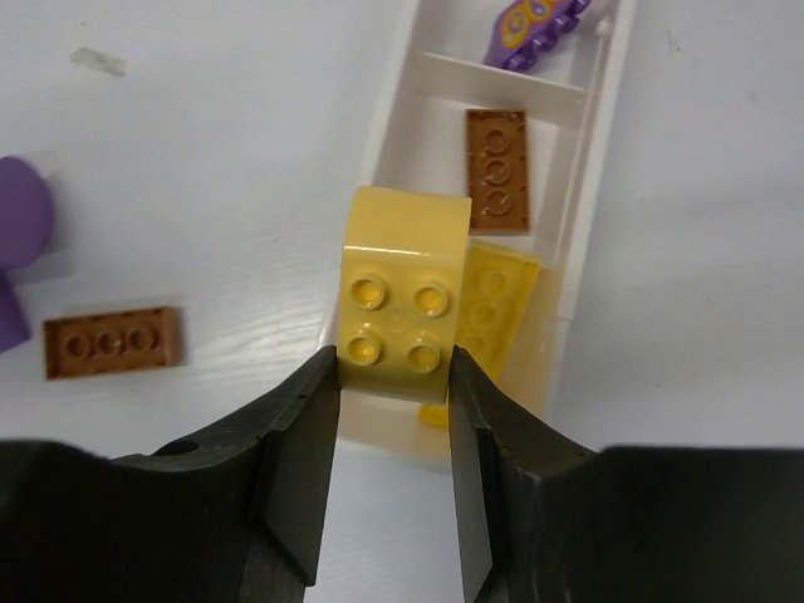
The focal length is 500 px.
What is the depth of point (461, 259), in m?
0.115
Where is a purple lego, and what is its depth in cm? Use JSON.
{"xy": [529, 28], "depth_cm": 23.8}
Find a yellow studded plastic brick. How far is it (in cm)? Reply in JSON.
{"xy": [406, 239], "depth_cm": 11.6}
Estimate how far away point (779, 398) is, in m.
0.258
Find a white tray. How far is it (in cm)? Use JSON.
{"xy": [436, 78], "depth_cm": 25.2}
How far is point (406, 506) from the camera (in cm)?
25.2
